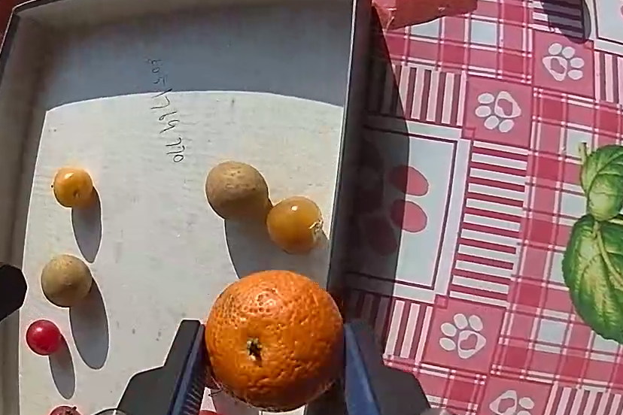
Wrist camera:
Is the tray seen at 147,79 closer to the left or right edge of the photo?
left
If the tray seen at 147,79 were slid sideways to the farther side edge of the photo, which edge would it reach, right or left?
right
